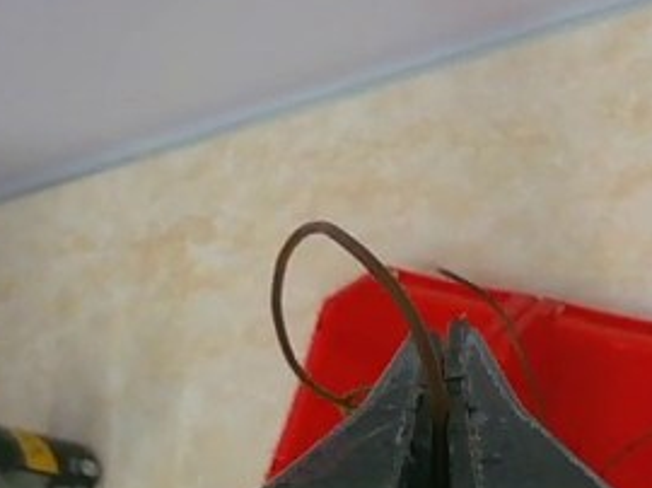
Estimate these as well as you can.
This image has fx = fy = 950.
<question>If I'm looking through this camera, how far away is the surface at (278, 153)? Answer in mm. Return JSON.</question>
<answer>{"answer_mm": 771}</answer>
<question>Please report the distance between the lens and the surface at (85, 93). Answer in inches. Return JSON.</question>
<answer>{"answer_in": 30.7}</answer>
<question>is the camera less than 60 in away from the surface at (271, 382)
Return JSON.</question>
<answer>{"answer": true}</answer>
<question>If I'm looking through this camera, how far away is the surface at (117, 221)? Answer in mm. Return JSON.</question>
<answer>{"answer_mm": 834}</answer>
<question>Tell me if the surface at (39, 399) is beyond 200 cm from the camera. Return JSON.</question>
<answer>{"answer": false}</answer>
